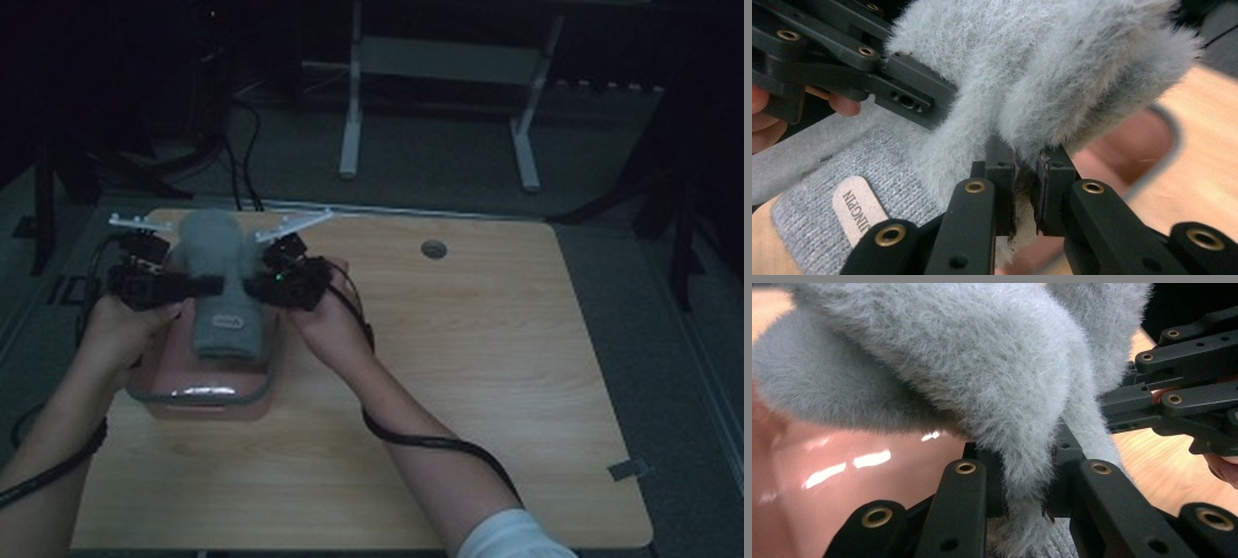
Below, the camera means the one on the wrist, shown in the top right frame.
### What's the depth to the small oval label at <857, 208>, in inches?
around 11.2 inches

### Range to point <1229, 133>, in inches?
around 10.6 inches

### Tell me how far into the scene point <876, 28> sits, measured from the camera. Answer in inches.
around 5.1 inches

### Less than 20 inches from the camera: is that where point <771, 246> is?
yes

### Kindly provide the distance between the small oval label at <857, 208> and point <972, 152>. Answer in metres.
around 0.252 metres

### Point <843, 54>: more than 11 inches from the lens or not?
no

